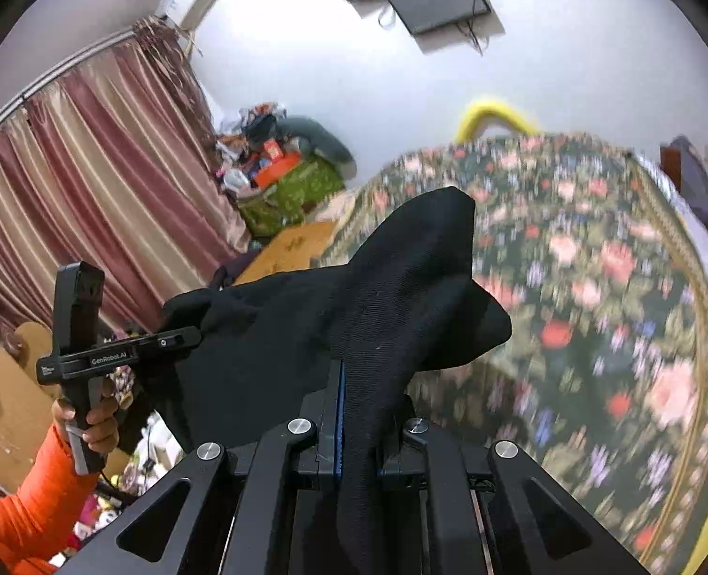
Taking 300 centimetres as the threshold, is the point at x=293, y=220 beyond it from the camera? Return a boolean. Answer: false
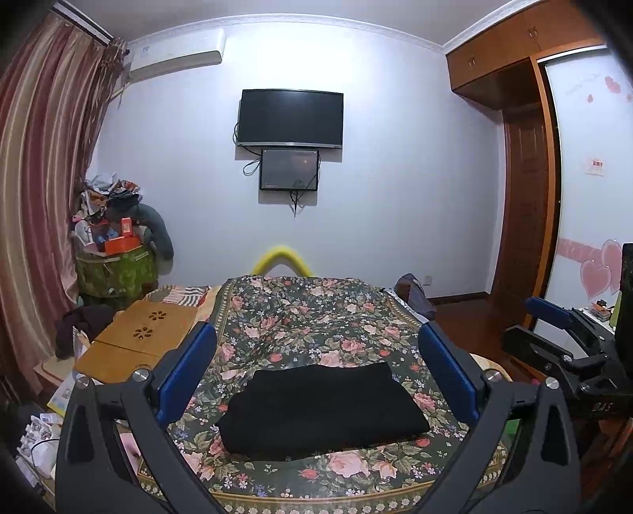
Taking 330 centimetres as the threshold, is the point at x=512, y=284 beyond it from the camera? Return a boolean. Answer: false
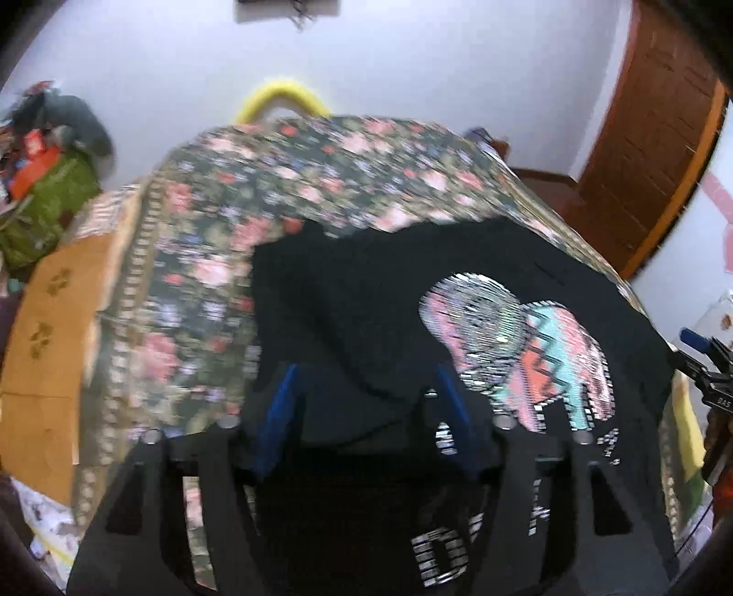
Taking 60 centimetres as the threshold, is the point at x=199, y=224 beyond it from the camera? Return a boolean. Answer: false
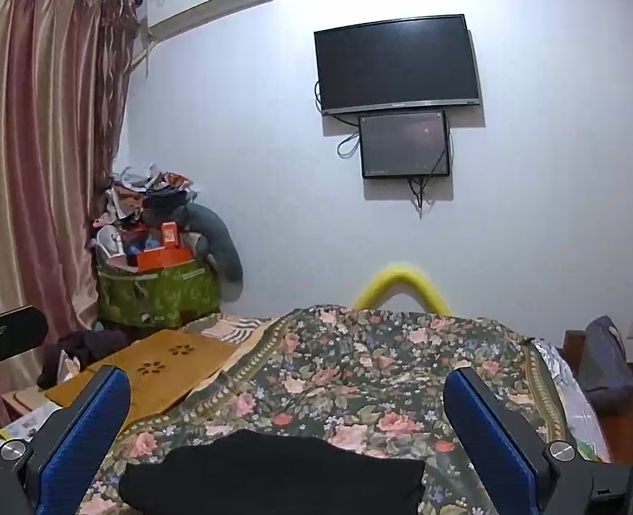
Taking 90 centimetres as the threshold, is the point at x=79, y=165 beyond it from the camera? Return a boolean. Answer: true
